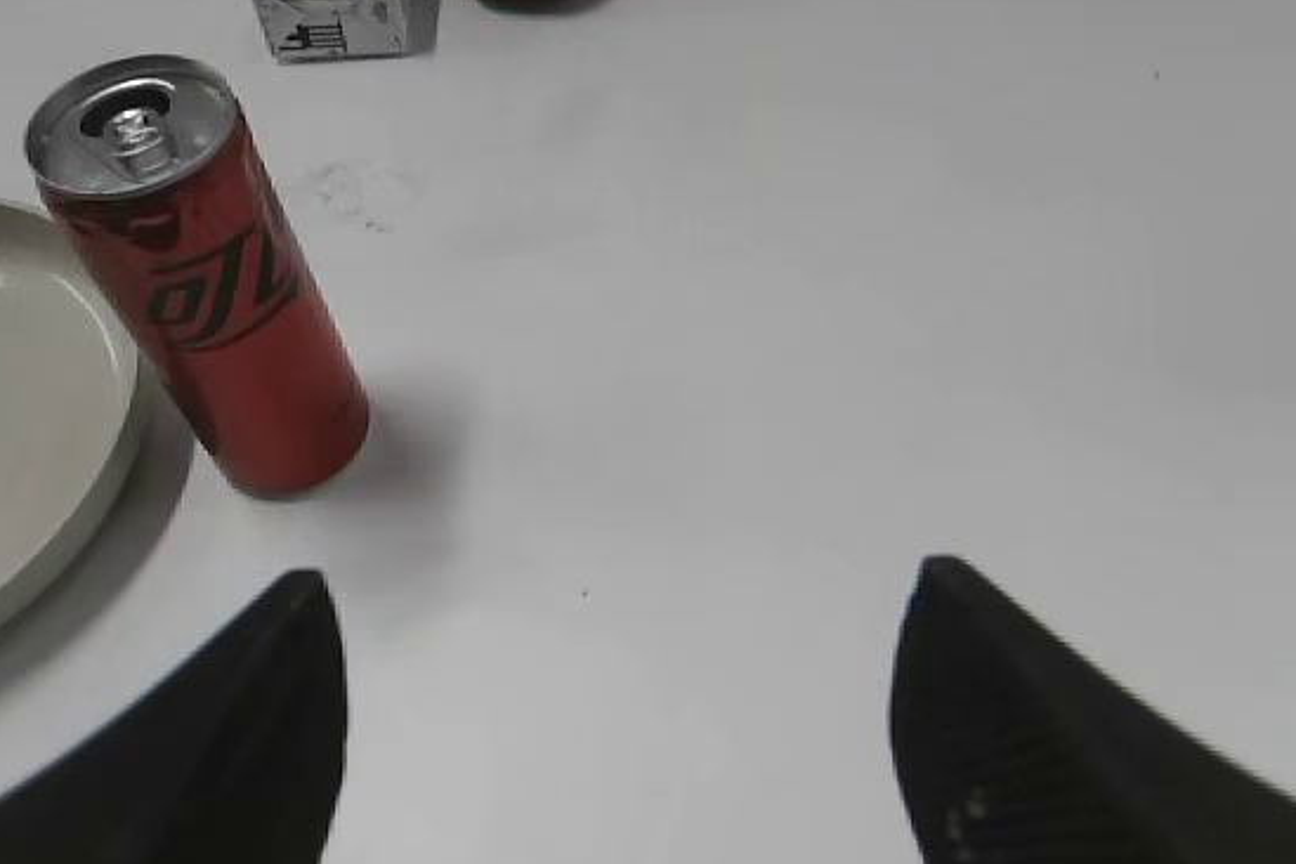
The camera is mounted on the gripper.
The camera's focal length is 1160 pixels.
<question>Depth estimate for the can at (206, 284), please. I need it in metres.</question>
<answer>0.312 m</answer>
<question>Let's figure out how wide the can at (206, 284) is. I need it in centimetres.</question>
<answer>5.2 cm</answer>
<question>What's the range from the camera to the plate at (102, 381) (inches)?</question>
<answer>16.3 in</answer>
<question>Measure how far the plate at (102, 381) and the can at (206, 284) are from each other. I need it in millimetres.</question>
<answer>128 mm</answer>
